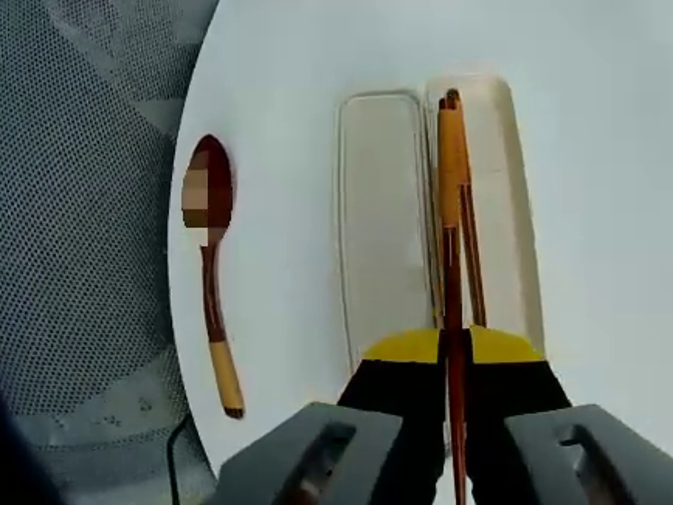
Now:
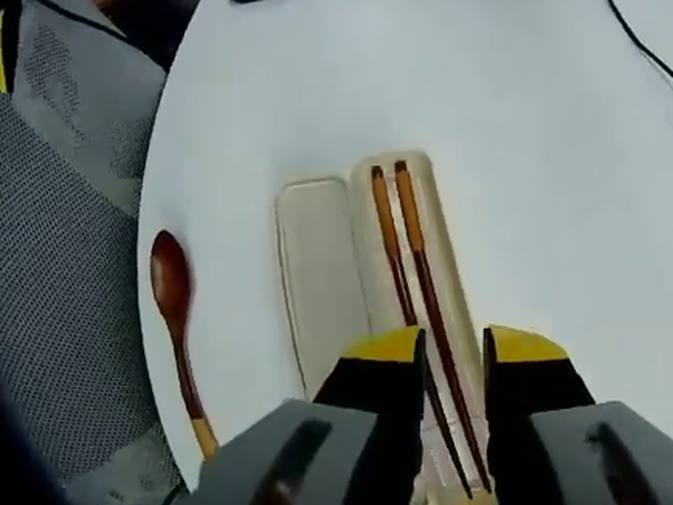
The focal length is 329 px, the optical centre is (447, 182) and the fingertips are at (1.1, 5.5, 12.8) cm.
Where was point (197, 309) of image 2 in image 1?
[235, 220]
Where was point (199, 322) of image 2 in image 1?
[234, 237]
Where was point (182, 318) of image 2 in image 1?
[218, 226]
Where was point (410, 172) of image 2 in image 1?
[486, 98]
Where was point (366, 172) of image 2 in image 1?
[438, 95]
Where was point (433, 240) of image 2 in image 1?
[504, 172]
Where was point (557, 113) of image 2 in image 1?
[630, 71]
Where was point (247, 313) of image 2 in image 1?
[292, 229]
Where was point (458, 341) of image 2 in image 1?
[517, 282]
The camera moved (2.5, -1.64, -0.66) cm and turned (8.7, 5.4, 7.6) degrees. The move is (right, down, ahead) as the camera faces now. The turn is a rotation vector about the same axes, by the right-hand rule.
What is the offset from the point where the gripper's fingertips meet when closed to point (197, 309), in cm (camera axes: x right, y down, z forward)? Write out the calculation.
Same point in image 1: (235, 220)
Lens distortion: too large to triangulate
Depth by eye ≈ 16.2 cm
Right of the camera ≈ -16.9 cm
Down from the camera ≈ 8.6 cm
From the fingertips = (right, down, depth) - fingertips = (-16.9, 8.6, 16.2) - (1.1, 5.5, 12.8) = (-18.0, 3.1, 3.4) cm
If I closed now, would that point be between the fingertips? no
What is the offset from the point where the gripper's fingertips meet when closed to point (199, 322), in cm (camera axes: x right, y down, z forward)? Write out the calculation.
Same point in image 1: (234, 237)
Lens distortion: too large to triangulate
Depth by eye ≈ 15.8 cm
Right of the camera ≈ -16.7 cm
Down from the camera ≈ 9.5 cm
From the fingertips = (right, down, depth) - fingertips = (-16.7, 9.5, 15.8) - (1.1, 5.5, 12.8) = (-17.8, 4.0, 3.0) cm
If I closed now, would that point be between the fingertips? no
